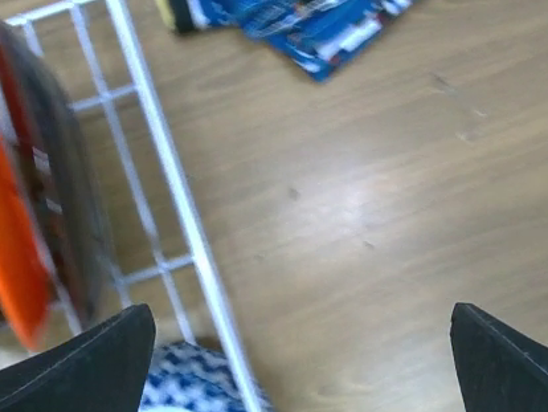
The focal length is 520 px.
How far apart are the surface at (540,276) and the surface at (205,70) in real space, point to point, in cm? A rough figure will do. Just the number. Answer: 26
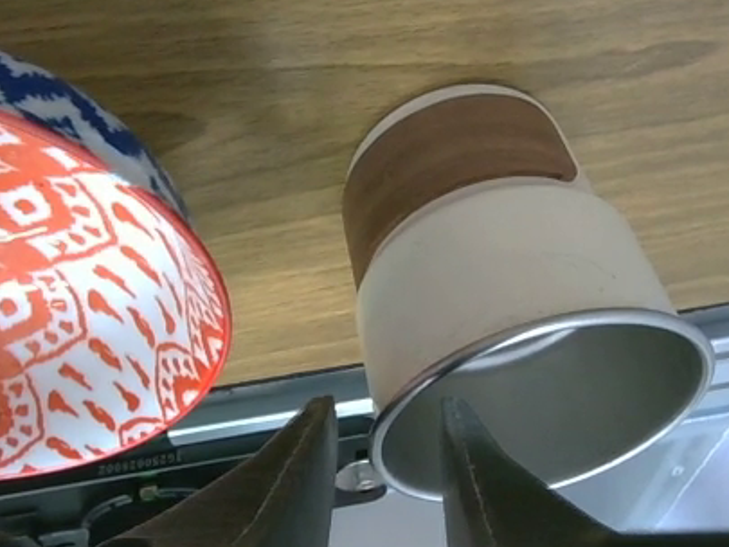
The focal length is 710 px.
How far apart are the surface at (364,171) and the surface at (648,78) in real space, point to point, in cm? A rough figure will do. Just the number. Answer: 8
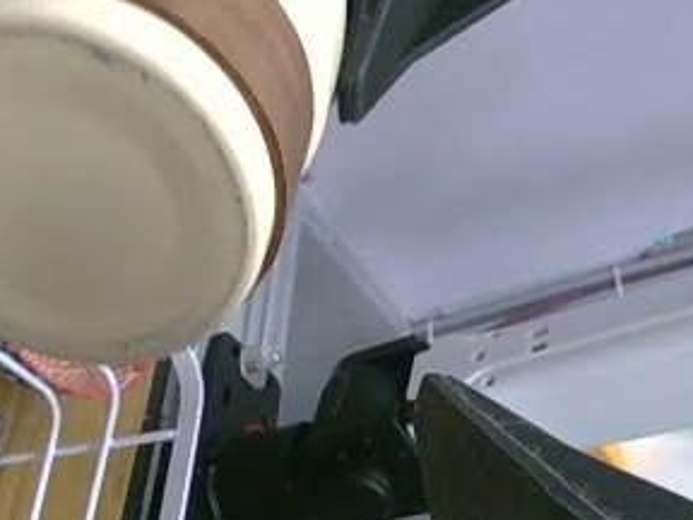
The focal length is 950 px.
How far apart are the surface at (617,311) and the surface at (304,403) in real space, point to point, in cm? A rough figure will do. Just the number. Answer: 28
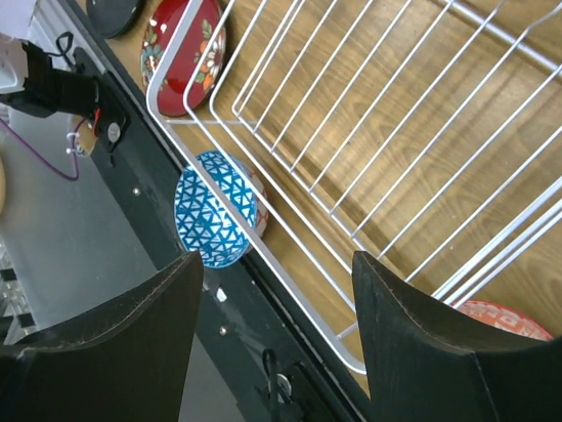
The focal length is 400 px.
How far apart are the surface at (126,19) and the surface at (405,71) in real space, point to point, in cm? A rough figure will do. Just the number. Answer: 42
